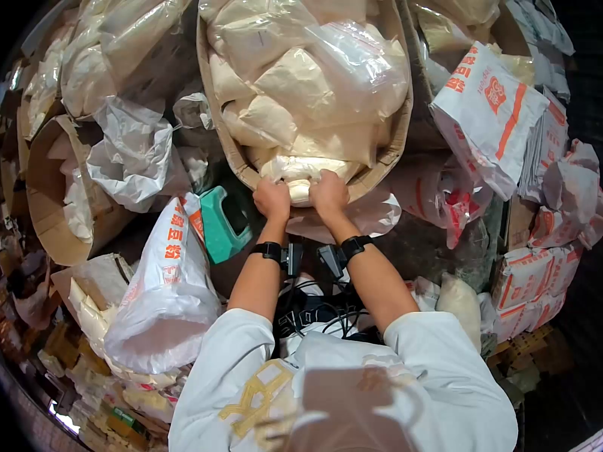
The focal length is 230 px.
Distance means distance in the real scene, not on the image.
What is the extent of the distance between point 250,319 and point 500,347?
97.89 inches

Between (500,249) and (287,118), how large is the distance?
1.838 meters

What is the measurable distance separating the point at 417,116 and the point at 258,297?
2.121 ft

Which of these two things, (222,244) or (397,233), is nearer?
(222,244)

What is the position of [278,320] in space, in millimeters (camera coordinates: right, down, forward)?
(-70, 271, 627)

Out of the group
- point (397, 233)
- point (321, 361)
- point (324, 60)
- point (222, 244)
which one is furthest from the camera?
point (397, 233)

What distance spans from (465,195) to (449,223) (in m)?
0.111

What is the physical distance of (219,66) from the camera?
0.478 m

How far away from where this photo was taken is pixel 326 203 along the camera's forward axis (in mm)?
481

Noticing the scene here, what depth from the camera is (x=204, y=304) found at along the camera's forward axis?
506 mm

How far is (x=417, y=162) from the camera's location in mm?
1039

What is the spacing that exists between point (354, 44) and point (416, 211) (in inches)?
26.70

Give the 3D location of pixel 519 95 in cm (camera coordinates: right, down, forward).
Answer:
(72.9, -46.9, 42.5)

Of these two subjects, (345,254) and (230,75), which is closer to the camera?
(345,254)

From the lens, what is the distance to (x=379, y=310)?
366mm

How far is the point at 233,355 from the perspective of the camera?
282mm

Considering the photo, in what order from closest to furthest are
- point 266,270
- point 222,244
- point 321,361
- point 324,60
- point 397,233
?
point 321,361, point 266,270, point 324,60, point 222,244, point 397,233

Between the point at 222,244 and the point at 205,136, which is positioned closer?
the point at 205,136

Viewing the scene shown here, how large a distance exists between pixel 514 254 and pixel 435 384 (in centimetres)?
173.8

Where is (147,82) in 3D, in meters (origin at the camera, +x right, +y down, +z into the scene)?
(-0.506, -0.455, 0.512)

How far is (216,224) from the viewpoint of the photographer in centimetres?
87.9

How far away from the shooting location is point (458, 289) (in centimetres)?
135.5

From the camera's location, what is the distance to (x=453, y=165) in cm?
67.9
